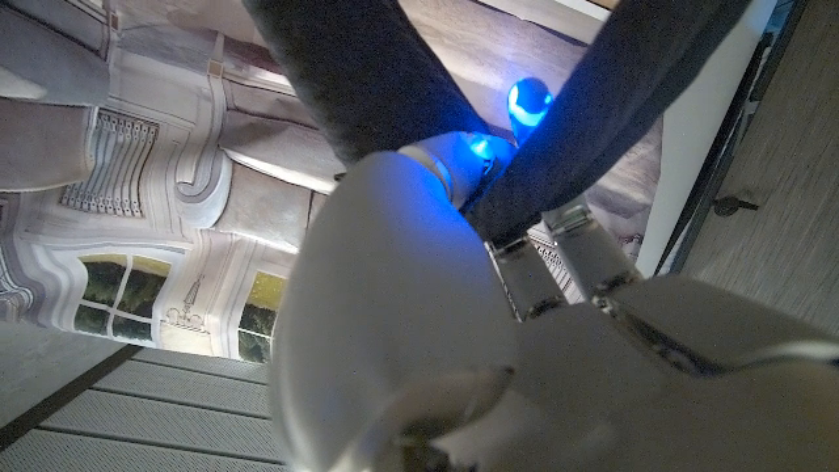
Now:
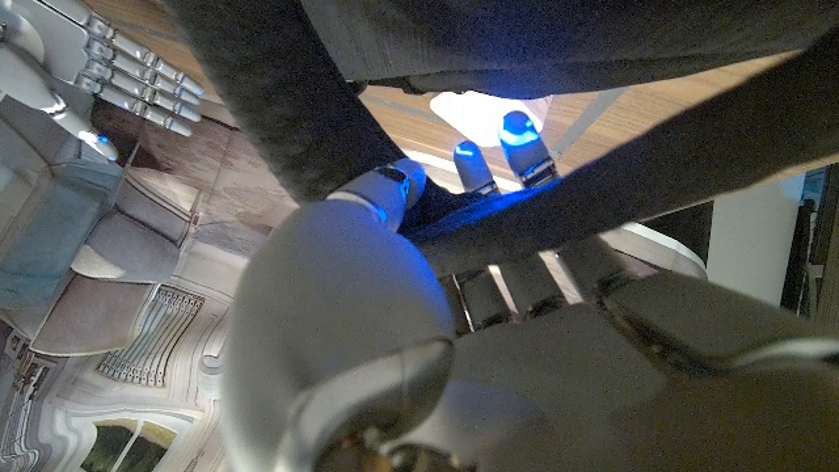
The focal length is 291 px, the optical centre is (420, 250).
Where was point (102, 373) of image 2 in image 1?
[68, 205]
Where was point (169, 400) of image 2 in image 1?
[154, 231]
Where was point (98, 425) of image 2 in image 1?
[85, 261]
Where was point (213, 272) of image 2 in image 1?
[159, 92]
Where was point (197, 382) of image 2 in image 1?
[177, 211]
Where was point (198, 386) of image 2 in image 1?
[180, 216]
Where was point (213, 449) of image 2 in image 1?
[212, 272]
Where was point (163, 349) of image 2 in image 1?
[129, 178]
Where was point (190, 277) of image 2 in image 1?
[133, 99]
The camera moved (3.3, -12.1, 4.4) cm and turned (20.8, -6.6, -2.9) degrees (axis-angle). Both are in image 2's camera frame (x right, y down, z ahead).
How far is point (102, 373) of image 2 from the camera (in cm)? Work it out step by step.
Same point in image 1: (68, 205)
Lens distortion: small, but non-square pixels can throw off triangulation
Estimated depth ≈ 59.0 cm
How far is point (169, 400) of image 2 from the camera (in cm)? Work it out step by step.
Same point in image 1: (154, 231)
Lens distortion: small, but non-square pixels can throw off triangulation
Estimated depth ≈ 61.5 cm
